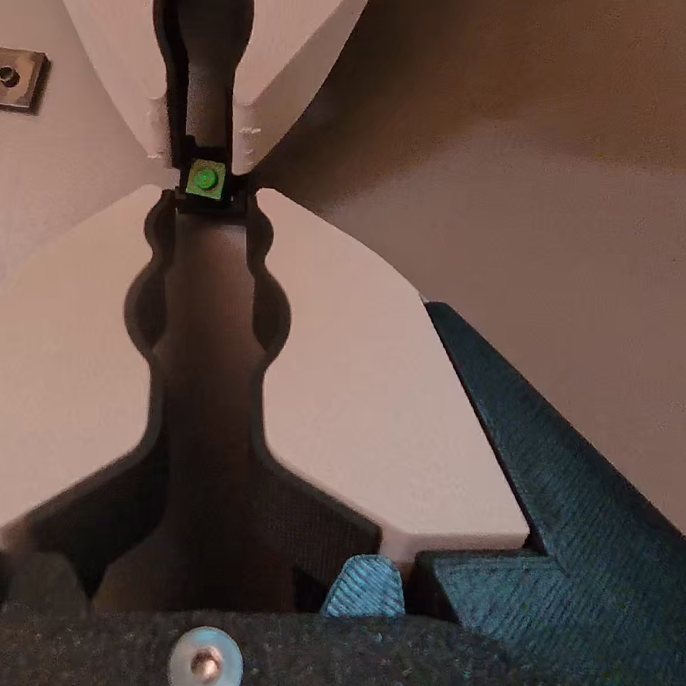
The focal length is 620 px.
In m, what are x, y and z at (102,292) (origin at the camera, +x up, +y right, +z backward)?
(0.008, -0.037, -0.089)

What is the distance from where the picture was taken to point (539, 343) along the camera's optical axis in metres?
0.15

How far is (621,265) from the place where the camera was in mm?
152

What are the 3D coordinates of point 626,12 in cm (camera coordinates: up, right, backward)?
(8.3, 6.8, -15.9)

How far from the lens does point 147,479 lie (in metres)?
0.07

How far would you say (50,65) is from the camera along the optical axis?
0.14 m

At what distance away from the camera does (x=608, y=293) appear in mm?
151

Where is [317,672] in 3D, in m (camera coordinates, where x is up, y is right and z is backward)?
(-0.025, -0.003, -0.055)

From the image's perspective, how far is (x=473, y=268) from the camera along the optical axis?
14.8cm

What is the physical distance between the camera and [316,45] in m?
0.11

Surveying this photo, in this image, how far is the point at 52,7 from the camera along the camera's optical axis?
0.469 feet

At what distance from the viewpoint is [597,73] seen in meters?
0.16
